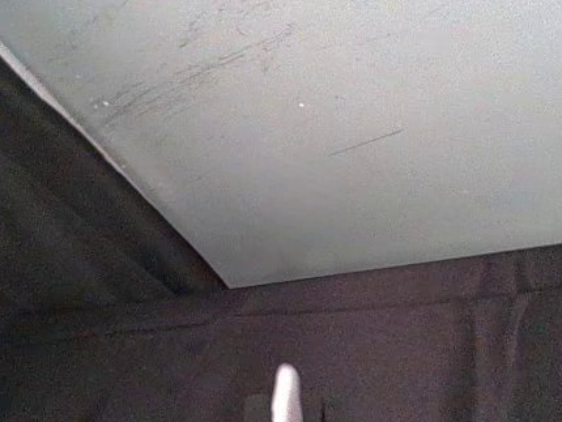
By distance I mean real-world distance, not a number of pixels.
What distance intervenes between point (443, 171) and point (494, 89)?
14.4 cm

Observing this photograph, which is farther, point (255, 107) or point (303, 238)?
point (303, 238)

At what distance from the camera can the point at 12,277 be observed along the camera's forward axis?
92.2cm

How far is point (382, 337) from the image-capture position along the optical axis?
38.0cm

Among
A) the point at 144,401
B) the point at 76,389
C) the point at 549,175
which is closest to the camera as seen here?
the point at 144,401

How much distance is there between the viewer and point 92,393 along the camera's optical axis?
1.847 ft

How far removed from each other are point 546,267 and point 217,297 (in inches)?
12.80

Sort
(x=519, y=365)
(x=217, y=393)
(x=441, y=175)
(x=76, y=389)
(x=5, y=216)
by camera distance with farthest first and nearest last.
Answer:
(x=5, y=216)
(x=441, y=175)
(x=76, y=389)
(x=217, y=393)
(x=519, y=365)

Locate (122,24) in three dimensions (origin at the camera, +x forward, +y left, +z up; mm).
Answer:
(739, 230, 271)

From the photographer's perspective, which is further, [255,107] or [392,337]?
[255,107]

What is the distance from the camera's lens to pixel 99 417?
0.52 meters

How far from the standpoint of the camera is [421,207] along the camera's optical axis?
2.619 ft

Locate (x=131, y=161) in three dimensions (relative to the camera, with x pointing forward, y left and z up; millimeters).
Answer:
(958, 281, 93)

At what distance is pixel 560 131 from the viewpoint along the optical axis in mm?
638

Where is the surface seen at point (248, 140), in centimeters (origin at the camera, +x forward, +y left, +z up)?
(81.9, 5.1, 11.2)

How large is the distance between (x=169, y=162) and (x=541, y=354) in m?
0.73

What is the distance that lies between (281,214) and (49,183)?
0.43 meters

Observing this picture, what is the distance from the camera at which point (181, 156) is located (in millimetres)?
900

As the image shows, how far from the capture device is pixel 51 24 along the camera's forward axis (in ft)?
2.57

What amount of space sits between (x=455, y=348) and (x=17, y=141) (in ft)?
2.69

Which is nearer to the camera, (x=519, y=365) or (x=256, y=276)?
(x=519, y=365)

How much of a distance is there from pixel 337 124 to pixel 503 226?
290 mm

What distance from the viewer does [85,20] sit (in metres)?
0.76
